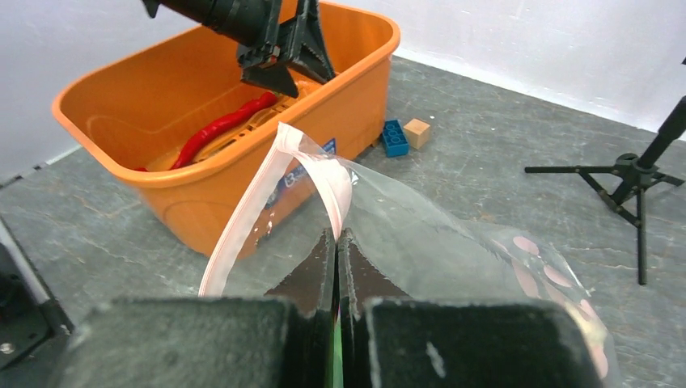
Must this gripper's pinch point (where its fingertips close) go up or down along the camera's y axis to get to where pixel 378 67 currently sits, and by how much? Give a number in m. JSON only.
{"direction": "up", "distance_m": 0.170}

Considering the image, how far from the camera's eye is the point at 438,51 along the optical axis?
0.700 meters

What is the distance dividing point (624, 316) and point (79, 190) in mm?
718

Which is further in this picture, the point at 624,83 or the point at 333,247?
the point at 624,83

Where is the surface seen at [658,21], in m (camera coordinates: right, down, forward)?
(0.427, -0.234, 0.468)

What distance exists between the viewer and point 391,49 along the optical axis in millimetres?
408

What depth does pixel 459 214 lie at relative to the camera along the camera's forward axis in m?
0.443

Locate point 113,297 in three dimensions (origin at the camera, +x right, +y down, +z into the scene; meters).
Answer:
(-0.263, 0.119, 0.401)

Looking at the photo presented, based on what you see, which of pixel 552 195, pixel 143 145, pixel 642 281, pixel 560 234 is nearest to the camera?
pixel 642 281

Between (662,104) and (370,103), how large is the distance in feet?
1.459

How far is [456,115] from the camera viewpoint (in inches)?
22.86

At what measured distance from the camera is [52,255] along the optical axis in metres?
0.449

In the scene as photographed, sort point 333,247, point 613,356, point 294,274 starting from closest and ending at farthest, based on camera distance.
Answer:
point 294,274
point 333,247
point 613,356

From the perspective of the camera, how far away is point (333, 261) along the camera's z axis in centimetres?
10.7

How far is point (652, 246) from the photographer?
0.392m

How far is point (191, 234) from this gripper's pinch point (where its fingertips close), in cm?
26.5

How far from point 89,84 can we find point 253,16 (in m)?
0.224

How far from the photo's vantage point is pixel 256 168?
339 mm

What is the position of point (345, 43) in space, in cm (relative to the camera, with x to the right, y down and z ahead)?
(0.7, -23.3, 53.3)

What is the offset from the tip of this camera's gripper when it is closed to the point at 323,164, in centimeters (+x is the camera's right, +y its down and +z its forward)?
(-0.6, -3.0, 0.1)

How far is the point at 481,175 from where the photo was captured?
48.6cm

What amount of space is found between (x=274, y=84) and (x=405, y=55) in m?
0.375

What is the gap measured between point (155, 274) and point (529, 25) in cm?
66.7

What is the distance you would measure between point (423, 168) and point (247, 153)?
27.6 cm

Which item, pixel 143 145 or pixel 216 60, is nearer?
pixel 143 145

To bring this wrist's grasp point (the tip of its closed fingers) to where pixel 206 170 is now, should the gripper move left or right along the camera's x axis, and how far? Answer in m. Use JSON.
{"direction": "left", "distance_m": 0.110}

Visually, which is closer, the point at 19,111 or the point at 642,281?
the point at 642,281
